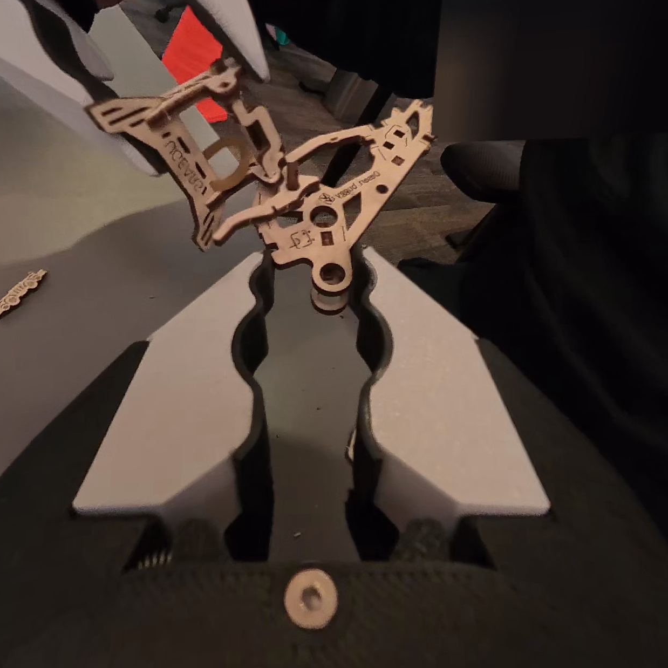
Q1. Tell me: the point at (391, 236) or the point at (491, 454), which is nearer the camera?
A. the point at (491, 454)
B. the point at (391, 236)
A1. A

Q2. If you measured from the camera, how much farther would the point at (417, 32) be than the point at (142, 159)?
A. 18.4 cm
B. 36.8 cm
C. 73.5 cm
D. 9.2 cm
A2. A

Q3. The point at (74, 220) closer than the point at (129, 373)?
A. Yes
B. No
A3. B

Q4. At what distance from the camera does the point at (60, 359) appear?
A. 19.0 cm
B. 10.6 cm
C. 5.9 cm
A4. A

